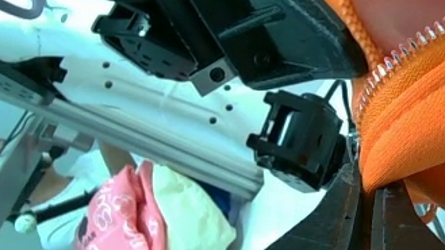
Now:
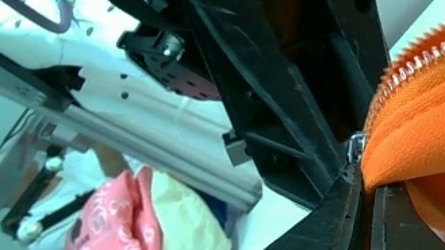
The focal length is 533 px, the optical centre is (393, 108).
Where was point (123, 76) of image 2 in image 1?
[106, 65]
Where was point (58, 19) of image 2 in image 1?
[30, 6]
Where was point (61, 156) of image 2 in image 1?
[64, 156]
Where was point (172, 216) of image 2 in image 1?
[175, 208]
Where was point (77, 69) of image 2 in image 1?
[58, 60]
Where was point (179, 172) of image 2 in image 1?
[179, 164]
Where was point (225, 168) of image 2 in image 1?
[225, 157]
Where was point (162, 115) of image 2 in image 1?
[149, 104]
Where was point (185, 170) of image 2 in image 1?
[185, 162]
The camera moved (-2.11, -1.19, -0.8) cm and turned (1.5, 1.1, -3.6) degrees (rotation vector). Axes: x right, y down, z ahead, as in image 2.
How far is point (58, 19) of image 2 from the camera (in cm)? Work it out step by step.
Match in image 1: (30, 6)
Lens distortion: too large to triangulate
Estimated depth ~ 39.3 cm
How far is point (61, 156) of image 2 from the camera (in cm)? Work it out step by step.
Match in image 1: (64, 156)
Lens distortion: too large to triangulate
Estimated depth ~ 93.5 cm
